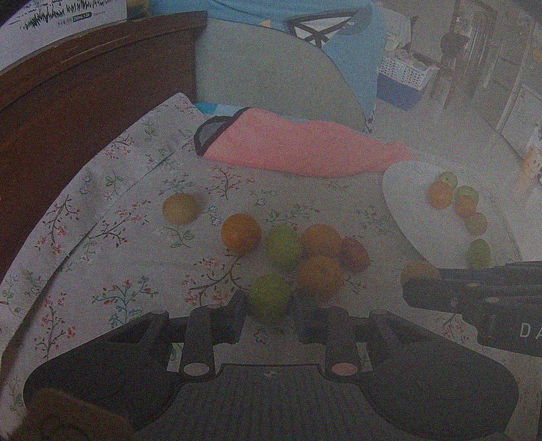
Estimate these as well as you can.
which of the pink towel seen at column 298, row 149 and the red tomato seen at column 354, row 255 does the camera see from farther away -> The pink towel.
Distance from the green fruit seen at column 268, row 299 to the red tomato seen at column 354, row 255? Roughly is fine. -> 82 mm.
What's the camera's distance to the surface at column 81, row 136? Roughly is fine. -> 202 mm.
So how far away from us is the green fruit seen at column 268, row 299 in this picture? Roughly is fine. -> 140 mm.
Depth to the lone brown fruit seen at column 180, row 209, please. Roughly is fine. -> 199 mm.
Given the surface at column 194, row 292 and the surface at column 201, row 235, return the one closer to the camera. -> The surface at column 194, row 292.
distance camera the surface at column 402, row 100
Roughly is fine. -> 1374 mm.
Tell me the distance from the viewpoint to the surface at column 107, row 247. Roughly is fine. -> 192 mm.
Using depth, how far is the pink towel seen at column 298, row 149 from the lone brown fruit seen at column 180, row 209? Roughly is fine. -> 146 mm.
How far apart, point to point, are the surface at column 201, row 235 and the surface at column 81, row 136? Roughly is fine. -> 182 mm.
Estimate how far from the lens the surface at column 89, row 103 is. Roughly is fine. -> 193 mm.
